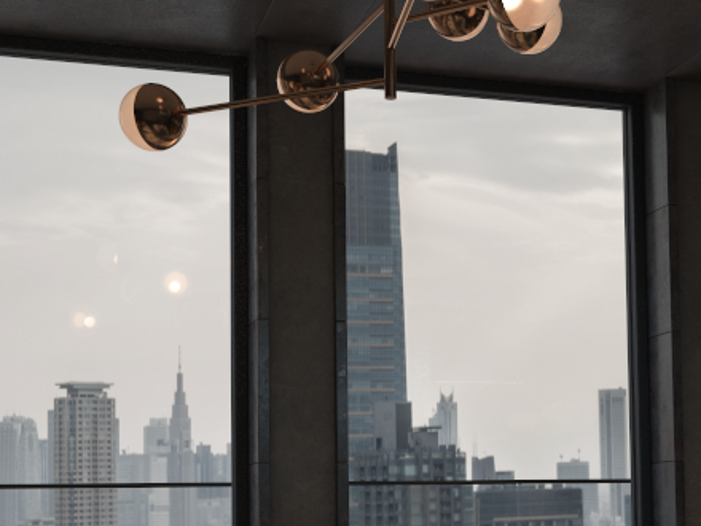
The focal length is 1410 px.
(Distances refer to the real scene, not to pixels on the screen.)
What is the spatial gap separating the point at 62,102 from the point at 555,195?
2244 millimetres

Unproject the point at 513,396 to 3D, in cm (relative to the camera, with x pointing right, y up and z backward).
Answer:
(76, -61, -649)

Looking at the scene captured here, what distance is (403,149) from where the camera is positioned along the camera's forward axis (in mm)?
6584

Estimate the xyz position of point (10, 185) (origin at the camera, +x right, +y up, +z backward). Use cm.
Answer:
(-140, 31, -616)

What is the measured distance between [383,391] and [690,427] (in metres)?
1.44

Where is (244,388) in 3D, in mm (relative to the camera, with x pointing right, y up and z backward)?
(-455, -545, -6178)

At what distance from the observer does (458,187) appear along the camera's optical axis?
260 inches

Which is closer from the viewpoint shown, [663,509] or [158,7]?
[158,7]

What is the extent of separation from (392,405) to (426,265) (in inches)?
26.3

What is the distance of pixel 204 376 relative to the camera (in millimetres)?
6191

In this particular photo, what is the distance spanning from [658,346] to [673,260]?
41 cm

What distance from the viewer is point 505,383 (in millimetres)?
6492

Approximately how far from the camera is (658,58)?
6.36 meters

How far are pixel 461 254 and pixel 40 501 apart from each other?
215cm

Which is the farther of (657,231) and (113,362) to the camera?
(657,231)

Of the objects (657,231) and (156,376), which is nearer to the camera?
(156,376)

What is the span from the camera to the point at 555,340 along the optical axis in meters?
6.58

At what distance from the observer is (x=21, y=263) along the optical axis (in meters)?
6.11

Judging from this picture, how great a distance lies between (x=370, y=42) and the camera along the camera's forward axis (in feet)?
20.5

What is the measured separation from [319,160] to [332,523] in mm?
1558

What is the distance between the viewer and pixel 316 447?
5971 mm
